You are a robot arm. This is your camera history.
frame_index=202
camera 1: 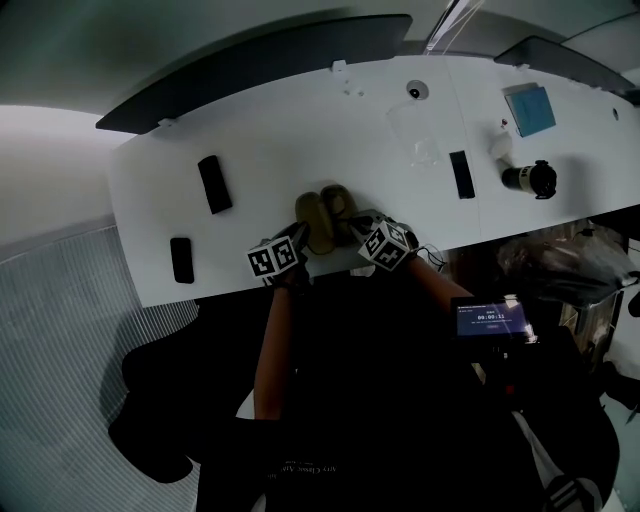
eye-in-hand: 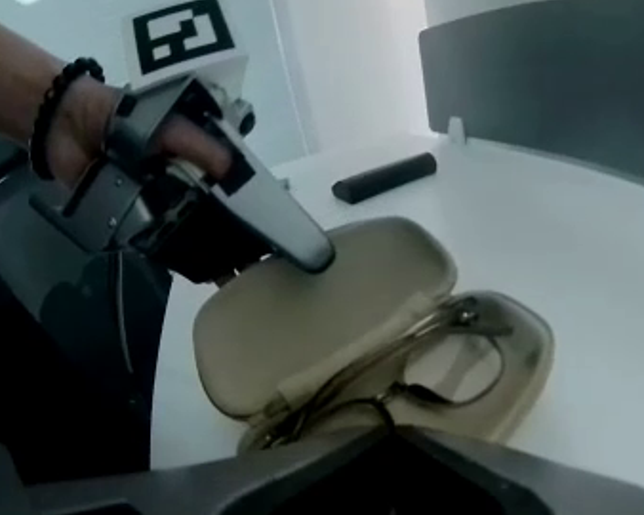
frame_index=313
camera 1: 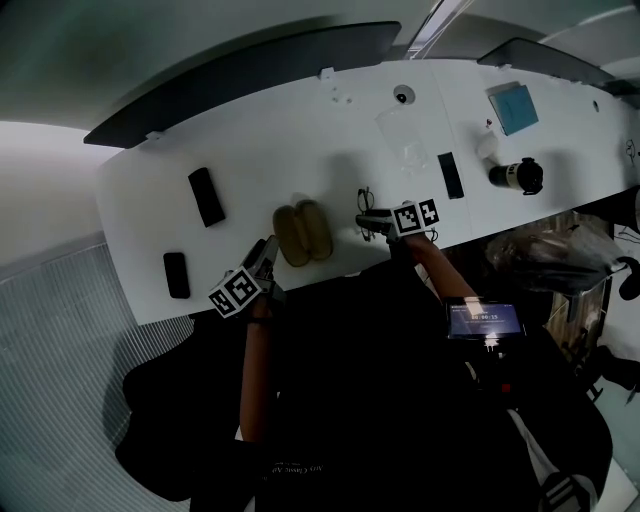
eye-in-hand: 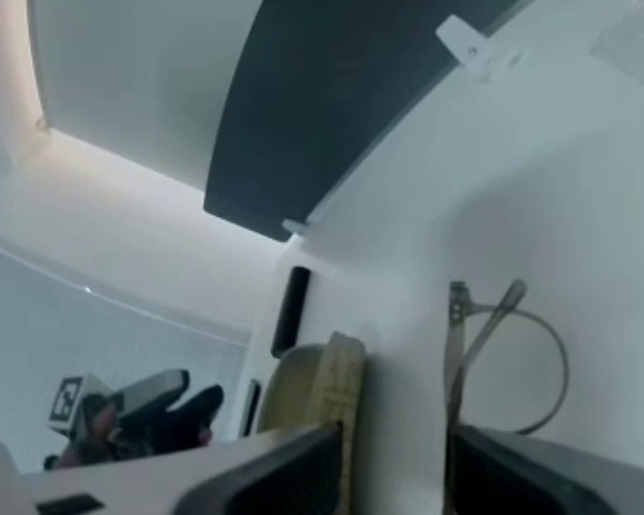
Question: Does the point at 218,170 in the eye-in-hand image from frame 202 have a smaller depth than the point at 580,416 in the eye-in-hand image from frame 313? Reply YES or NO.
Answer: NO

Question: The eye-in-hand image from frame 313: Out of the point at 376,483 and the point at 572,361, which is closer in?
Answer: The point at 572,361

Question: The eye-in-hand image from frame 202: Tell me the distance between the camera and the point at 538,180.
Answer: About 323 millimeters

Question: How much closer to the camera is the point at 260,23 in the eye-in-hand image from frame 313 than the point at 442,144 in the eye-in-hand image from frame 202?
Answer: 242 millimeters

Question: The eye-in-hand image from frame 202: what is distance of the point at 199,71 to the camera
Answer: About 142 millimeters

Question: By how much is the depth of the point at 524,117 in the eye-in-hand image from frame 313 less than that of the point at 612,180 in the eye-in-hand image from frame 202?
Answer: 86 millimeters

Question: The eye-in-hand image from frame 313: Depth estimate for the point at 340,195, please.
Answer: About 567 millimeters

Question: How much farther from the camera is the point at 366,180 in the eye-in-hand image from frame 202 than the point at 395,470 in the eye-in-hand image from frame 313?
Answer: 228 millimeters

